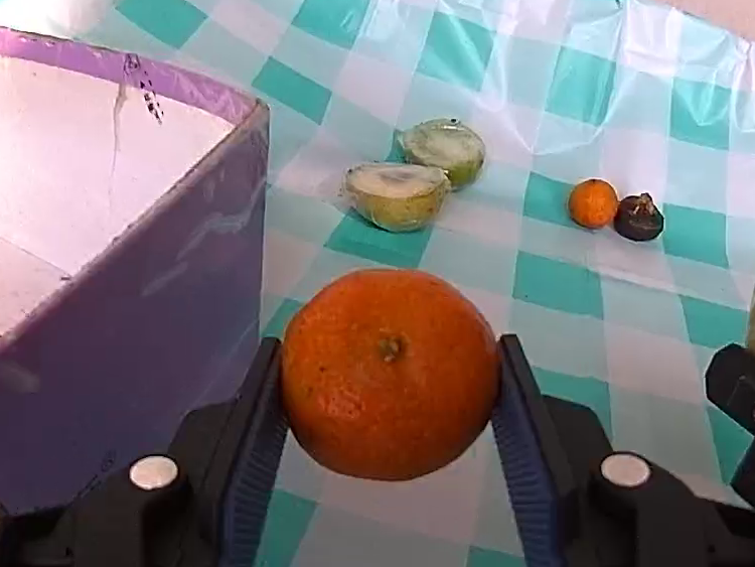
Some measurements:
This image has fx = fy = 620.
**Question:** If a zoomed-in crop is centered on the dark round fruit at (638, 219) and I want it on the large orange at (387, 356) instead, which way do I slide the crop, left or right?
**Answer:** left

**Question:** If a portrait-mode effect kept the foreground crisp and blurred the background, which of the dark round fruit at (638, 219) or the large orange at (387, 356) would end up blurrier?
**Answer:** the dark round fruit

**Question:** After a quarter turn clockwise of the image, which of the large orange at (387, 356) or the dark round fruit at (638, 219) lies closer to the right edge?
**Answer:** the dark round fruit

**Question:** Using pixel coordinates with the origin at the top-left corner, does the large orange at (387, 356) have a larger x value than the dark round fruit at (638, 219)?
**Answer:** no

